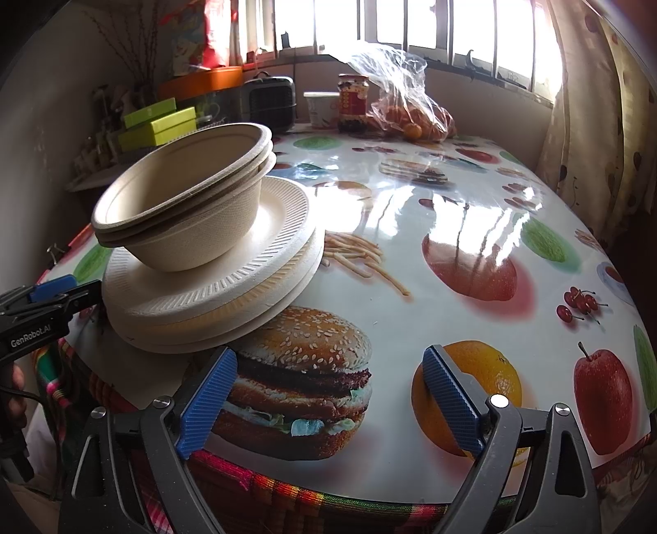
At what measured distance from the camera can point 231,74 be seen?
1.857 ft

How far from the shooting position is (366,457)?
0.08m

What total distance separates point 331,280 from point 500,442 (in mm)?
128

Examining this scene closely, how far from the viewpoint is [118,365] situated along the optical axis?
4.27 inches

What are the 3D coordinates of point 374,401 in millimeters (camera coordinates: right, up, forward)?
(20, -55, 102)

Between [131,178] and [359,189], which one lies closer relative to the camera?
[131,178]

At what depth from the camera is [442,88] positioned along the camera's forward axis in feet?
1.71

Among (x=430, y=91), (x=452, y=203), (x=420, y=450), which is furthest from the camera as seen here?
(x=430, y=91)

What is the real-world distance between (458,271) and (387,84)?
0.51m

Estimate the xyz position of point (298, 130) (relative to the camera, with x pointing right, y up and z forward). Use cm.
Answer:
(-6.7, 33.9, 50.2)

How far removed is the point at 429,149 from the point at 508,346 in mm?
408

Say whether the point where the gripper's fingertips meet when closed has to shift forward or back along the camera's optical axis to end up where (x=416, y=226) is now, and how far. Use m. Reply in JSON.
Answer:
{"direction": "forward", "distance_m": 0.074}

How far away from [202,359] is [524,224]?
0.32m

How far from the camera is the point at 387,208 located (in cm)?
22.4

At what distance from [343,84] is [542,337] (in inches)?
21.01

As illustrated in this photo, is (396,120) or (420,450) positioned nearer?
(420,450)

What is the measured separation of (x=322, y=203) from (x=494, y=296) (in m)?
0.17

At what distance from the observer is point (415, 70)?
42.5 cm

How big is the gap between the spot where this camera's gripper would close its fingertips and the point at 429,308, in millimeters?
63

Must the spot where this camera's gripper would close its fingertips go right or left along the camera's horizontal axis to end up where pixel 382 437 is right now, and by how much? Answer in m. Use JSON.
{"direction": "right", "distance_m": 0.022}

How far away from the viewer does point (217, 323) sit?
0.11 meters

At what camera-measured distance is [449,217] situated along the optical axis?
0.709 feet

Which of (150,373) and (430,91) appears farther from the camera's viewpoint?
(430,91)

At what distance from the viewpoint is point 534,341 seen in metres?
0.12

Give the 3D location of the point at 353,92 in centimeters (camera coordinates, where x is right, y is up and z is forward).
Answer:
(5.2, 37.8, 40.9)

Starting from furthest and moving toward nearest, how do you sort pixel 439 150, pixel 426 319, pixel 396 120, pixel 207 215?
pixel 396 120
pixel 439 150
pixel 426 319
pixel 207 215

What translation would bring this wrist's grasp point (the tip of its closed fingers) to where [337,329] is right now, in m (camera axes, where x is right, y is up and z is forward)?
(0.004, 0.010, 0.002)
